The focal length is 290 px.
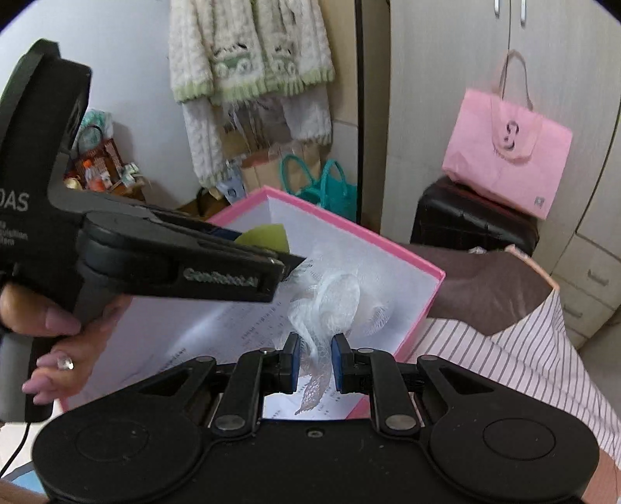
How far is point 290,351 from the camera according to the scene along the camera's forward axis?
106mm

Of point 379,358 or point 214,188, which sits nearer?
point 379,358

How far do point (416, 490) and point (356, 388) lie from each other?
0.058 metres

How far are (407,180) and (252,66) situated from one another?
645mm

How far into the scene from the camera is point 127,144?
1076 mm

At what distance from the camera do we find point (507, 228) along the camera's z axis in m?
0.609

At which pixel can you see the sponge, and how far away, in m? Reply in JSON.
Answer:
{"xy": [268, 235], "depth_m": 0.190}

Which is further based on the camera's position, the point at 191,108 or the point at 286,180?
the point at 286,180

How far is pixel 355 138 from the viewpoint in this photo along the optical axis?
1084mm

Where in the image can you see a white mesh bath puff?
(338,299)

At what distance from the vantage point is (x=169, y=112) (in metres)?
1.146

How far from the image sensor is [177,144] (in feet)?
4.207

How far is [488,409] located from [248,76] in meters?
0.954

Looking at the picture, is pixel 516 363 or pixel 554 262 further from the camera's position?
pixel 554 262

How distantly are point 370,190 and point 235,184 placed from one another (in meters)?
0.598

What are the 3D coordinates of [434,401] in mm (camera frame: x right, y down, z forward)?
(33, 35, 69)

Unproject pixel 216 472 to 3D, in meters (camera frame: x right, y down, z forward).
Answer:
(-0.018, 0.037, 0.042)

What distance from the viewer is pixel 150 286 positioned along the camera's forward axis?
0.084 m

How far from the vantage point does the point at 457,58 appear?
0.550 meters
